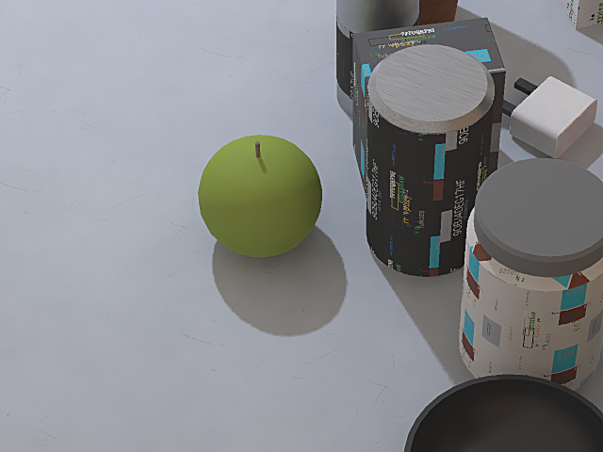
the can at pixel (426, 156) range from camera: 37.0 in
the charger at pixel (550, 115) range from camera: 42.1 in
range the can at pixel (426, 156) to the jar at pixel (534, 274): 3.8 in
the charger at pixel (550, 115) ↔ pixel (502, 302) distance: 8.0 in
